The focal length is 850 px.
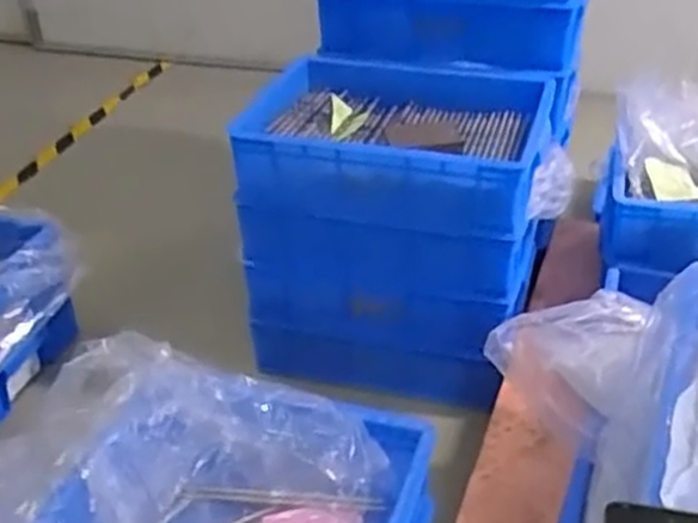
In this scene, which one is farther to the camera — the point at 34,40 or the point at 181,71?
the point at 34,40

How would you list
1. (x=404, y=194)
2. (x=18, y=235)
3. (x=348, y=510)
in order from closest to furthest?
(x=348, y=510) → (x=404, y=194) → (x=18, y=235)

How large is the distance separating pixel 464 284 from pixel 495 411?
172mm

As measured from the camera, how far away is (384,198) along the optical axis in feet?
3.666

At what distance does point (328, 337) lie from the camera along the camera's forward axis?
4.149 feet

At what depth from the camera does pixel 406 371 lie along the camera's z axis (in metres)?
1.249

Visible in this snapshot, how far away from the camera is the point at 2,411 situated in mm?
1289

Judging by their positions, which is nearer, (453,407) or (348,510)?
(348,510)

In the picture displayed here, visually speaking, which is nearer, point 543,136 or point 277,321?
point 543,136

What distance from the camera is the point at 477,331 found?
1.169 meters

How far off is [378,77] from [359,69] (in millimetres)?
33

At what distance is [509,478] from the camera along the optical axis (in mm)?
1028

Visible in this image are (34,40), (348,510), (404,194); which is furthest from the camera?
(34,40)

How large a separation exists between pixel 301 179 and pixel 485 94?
324 mm

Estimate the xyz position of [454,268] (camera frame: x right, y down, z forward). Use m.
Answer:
(0.141, 0.009, 1.136)

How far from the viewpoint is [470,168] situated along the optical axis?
1047mm

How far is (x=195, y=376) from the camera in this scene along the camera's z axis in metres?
0.846

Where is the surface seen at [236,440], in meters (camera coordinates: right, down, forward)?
(-0.106, 0.167, 0.806)

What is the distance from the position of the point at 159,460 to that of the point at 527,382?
534mm

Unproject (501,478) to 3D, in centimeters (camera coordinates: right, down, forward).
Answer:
(18.4, 26.3, 102.6)

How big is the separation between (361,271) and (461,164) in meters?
0.229

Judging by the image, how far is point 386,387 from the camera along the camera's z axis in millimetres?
1280

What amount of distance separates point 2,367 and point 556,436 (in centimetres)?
78.1
